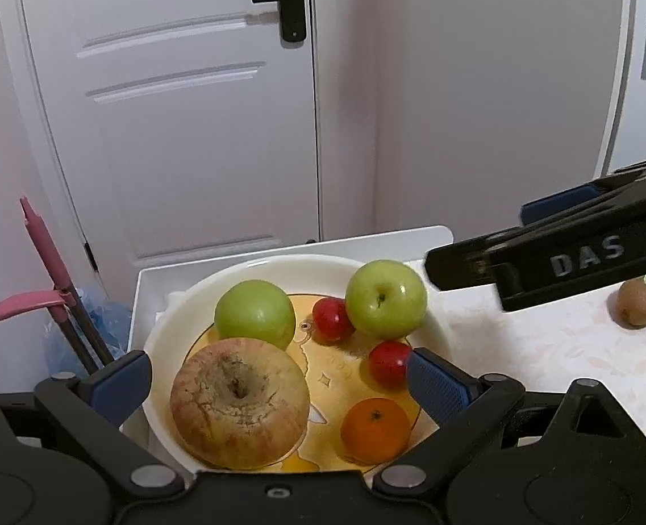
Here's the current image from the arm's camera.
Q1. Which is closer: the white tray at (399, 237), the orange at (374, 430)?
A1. Closer: the orange

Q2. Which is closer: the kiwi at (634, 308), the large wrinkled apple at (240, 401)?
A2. Closer: the large wrinkled apple

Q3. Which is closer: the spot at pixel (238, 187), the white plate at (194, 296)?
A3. Closer: the white plate at (194, 296)

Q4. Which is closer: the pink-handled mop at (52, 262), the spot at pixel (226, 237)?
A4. Closer: the pink-handled mop at (52, 262)

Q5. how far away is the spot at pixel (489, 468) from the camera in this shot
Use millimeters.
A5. It's roughly 62 mm from the lens.

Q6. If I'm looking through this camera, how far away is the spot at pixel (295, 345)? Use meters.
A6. Its depth is about 0.302 m.

